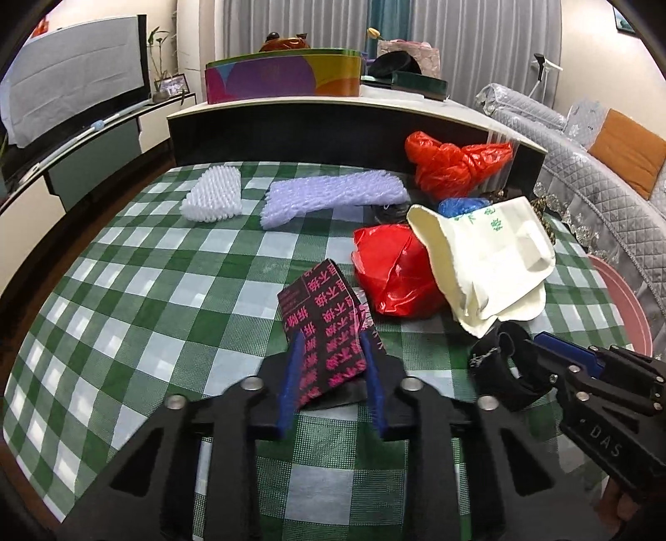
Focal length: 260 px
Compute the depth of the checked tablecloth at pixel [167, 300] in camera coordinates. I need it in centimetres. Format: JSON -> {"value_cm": 17.0}
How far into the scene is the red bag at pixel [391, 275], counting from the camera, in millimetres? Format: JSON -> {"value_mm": 165}
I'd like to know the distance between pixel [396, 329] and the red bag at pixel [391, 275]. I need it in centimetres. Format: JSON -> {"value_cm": 3.6}
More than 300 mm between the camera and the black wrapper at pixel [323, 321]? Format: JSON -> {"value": false}
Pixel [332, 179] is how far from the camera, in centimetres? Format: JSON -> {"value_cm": 27.2}
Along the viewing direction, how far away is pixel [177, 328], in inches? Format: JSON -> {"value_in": 6.1}
